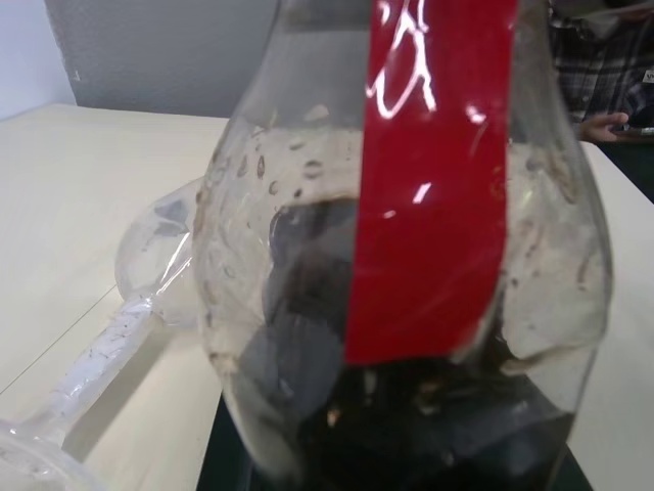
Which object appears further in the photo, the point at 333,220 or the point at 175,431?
the point at 175,431

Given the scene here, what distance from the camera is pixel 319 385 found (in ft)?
0.21

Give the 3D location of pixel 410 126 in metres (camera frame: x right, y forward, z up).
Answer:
(0.023, 0.109, 0.033)

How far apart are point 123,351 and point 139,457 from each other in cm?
4.5

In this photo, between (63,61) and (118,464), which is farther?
(63,61)

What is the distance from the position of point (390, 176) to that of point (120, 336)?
0.457 feet

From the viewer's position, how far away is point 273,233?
0.12 metres

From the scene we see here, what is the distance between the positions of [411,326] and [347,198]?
0.05 meters

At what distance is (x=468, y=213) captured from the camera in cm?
10.4

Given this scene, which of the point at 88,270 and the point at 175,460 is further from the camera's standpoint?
the point at 88,270

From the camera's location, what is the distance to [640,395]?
19.8 centimetres

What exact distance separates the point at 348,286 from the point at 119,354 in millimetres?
128

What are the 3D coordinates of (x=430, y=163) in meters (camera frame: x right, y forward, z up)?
(0.028, 0.106, 0.023)

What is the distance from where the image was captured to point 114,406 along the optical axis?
18.9 cm

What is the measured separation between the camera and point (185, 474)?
16.3 centimetres

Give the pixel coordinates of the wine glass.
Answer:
(132, 298)

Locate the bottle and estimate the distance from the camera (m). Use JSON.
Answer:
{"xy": [408, 256], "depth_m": 0.092}

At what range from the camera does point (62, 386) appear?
15.1 centimetres

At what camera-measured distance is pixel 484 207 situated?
0.11 meters
